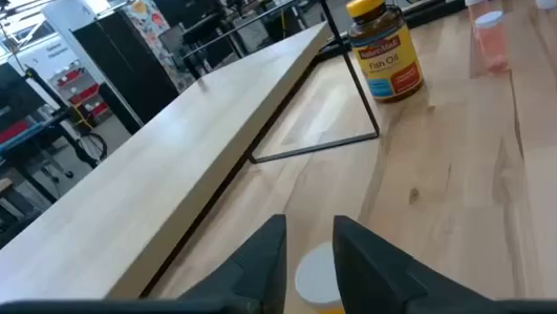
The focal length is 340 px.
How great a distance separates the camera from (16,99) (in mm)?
2654

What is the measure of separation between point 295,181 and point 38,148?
304.5 centimetres

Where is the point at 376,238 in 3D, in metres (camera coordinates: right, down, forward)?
(0.025, 0.021, 0.085)

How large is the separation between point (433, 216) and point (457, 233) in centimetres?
2.3

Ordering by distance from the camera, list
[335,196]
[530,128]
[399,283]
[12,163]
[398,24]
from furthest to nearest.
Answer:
[12,163]
[398,24]
[335,196]
[530,128]
[399,283]

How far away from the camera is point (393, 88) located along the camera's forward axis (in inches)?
16.02

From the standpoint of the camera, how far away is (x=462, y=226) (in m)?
0.227

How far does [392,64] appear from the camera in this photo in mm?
394

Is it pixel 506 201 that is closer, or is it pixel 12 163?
pixel 506 201

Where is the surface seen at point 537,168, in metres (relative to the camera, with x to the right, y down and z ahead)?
(0.175, 0.008, 0.227)

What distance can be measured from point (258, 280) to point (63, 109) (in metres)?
3.405

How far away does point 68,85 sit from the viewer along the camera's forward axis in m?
4.250

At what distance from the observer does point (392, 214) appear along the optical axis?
269 mm

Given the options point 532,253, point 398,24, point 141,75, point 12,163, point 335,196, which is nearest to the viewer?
point 532,253

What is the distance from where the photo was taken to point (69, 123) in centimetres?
301.2

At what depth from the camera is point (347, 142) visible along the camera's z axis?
1.260 feet

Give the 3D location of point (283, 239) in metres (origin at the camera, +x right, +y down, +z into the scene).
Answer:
(0.001, 0.022, 0.089)

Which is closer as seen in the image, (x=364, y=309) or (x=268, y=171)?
(x=364, y=309)

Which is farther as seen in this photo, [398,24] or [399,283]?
[398,24]

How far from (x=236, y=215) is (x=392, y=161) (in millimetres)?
190

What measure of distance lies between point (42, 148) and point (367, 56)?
10.219 ft

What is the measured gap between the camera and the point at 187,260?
391 mm

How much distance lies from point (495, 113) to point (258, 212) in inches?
9.73
